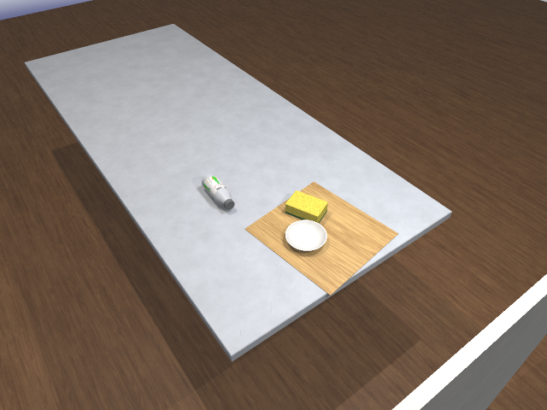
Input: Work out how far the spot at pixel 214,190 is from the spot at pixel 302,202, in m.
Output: 0.258 m
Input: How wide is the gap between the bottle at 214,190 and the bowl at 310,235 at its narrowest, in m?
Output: 0.179 m
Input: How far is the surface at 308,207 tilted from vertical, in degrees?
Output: 89°
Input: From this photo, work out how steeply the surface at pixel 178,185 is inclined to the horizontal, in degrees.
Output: 0°
